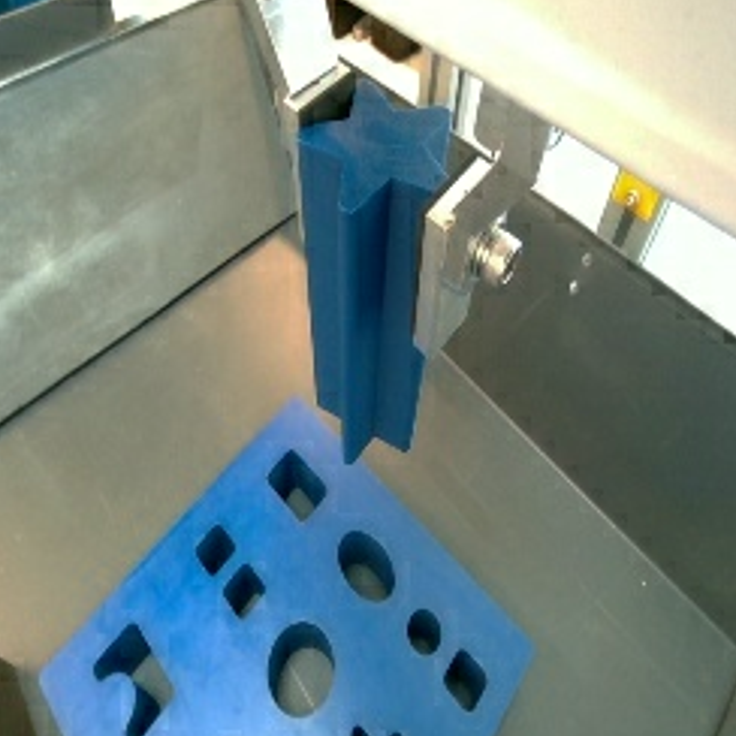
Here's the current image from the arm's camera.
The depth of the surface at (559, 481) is 425 millimetres.
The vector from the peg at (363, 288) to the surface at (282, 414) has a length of 278 millimetres.
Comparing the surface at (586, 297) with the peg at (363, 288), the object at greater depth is the surface at (586, 297).
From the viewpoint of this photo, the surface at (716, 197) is 67 millimetres away.
